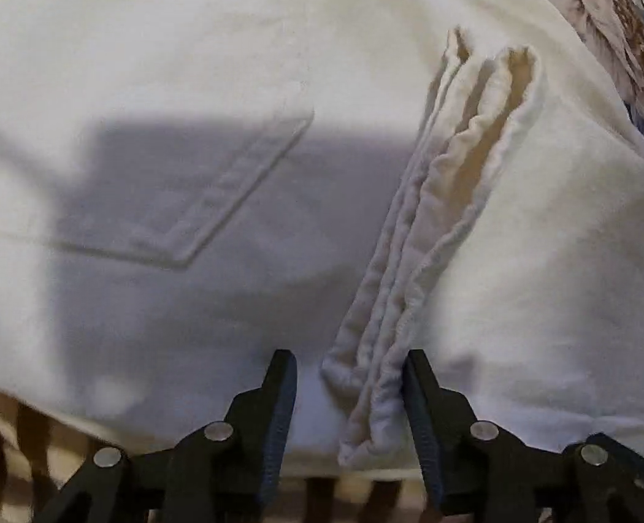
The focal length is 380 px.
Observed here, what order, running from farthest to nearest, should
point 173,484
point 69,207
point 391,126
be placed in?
point 391,126 → point 69,207 → point 173,484

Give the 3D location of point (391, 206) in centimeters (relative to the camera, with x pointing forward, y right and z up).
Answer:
(12.2, 2.3, 1.8)

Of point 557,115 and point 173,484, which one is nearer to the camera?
point 173,484

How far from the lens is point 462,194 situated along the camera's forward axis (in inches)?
4.58

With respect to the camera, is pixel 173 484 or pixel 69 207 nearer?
pixel 173 484

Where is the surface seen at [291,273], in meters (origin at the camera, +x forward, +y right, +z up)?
(0.113, -0.009, -0.004)

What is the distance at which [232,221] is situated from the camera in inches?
4.34

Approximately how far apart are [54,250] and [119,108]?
0.162ft

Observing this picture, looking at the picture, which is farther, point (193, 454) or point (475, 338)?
point (475, 338)

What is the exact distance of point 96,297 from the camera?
0.10m

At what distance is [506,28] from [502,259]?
112 mm

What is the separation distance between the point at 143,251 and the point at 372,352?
77mm

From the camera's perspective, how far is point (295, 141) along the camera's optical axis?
0.12 meters

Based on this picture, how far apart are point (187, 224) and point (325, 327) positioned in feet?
0.18

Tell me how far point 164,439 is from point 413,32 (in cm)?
17.3

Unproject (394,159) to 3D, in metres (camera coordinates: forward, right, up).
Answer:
(0.123, 0.025, 0.035)

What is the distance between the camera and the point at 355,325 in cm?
11.8

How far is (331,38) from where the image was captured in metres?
0.12

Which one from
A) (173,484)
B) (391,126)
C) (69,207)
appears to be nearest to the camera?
(173,484)

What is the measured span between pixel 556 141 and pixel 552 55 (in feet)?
0.18

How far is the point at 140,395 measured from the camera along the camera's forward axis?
0.330 feet

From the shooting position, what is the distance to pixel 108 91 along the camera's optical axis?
0.10 metres

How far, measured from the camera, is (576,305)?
135 millimetres
